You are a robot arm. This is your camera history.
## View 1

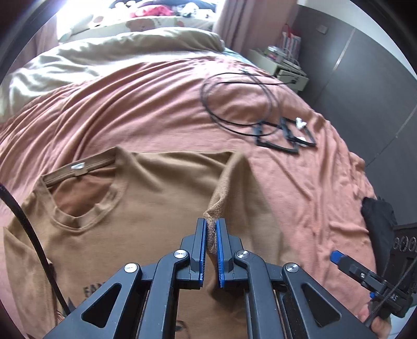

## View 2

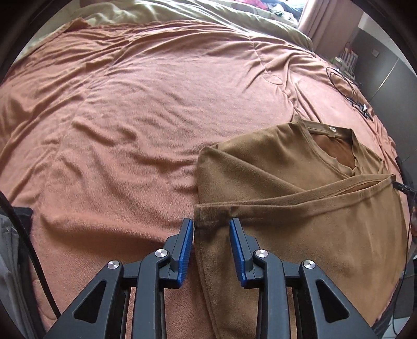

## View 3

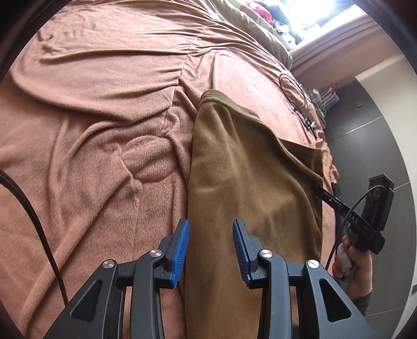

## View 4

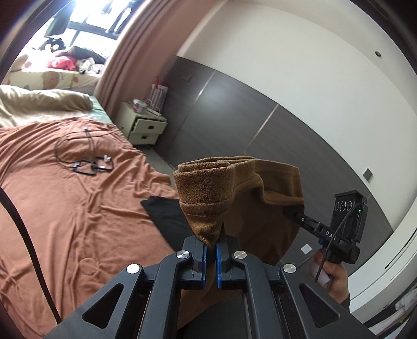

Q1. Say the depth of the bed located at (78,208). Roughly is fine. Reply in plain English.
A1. 374 millimetres from the camera.

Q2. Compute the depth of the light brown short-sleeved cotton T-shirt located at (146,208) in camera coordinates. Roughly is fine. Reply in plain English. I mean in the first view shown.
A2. Its depth is about 203 millimetres.

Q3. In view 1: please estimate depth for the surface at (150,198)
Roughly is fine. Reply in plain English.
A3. It's 212 millimetres away.

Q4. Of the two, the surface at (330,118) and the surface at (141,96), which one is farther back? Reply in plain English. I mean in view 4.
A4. The surface at (141,96) is further.

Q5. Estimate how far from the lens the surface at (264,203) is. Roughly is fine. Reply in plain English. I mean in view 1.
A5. Estimated at 211 millimetres.

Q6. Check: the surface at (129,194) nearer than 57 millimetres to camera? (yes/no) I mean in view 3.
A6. no

